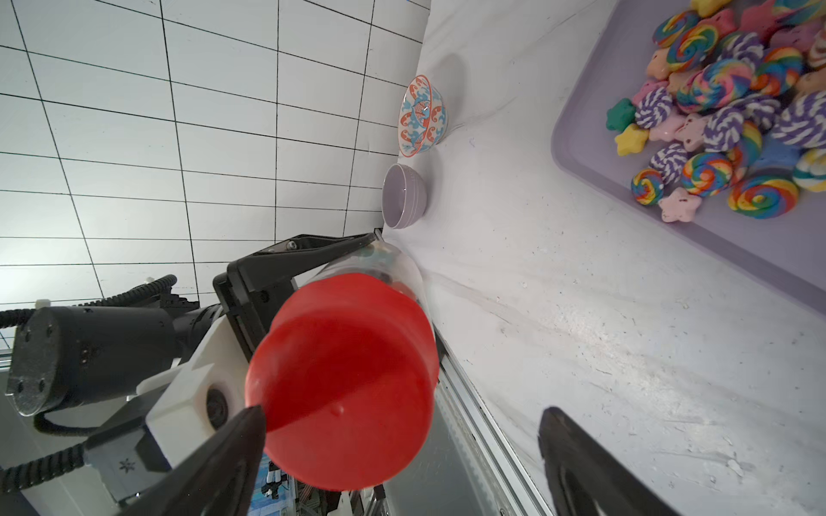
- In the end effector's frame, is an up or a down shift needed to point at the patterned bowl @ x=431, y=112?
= up
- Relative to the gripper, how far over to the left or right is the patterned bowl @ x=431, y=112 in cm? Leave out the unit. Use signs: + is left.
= -4.3
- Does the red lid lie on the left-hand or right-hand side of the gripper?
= left
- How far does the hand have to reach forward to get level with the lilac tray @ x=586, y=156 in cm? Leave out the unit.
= 23.3
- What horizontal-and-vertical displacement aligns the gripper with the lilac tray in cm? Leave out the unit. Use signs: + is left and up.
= -17.9, 4.5
